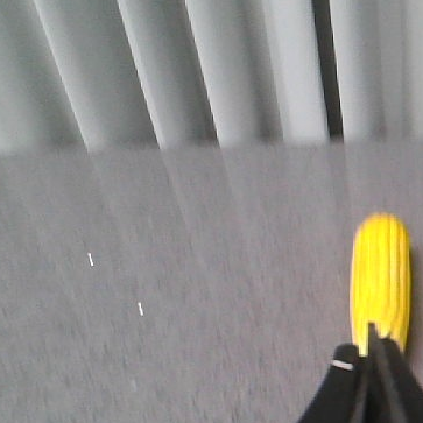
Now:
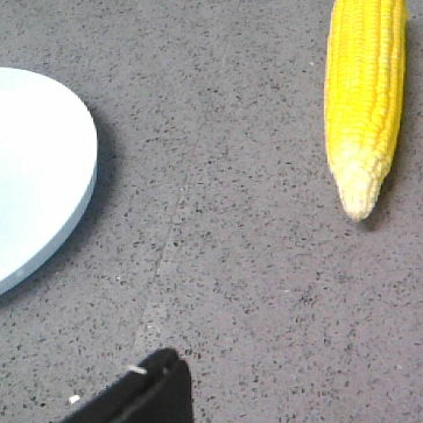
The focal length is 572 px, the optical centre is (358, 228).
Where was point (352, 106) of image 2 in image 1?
[371, 306]
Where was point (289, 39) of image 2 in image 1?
[321, 262]
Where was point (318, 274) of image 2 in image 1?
out of view
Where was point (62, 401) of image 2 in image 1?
out of view
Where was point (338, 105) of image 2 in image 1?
[360, 306]
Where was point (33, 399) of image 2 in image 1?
out of view
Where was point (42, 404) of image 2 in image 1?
out of view
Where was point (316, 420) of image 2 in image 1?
out of view
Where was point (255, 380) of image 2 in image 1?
out of view
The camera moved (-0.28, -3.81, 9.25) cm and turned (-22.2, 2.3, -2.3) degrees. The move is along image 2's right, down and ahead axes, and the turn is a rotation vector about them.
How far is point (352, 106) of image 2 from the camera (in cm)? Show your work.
In image 1: (371, 306)
Lens distortion: small
With the camera's turn undone = (371, 306) rotated by (22.2, -2.3, 2.3) degrees = (349, 81)
Disparity in y = 81 - 106 = -25 px
Pixels from centre = 81 - 228 = -147 px
Depth = (focal length × move down - pixels from centre × move ahead) / disparity = (572 × (-3.81) - (-147) × 9.25) / (-25) = (-2179.32 - (-1359.75)) / (-25) = -819.57 / (-25) = 32.8 cm
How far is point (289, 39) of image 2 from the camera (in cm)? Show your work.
In image 1: (321, 262)
Lens distortion: small
With the camera's turn undone = (321, 262) rotated by (22.2, -2.3, 2.3) degrees = (298, 31)
Disparity in x = 298 - 289 = 9 px, too small to triangulate
Depth ≈ 42.2 cm
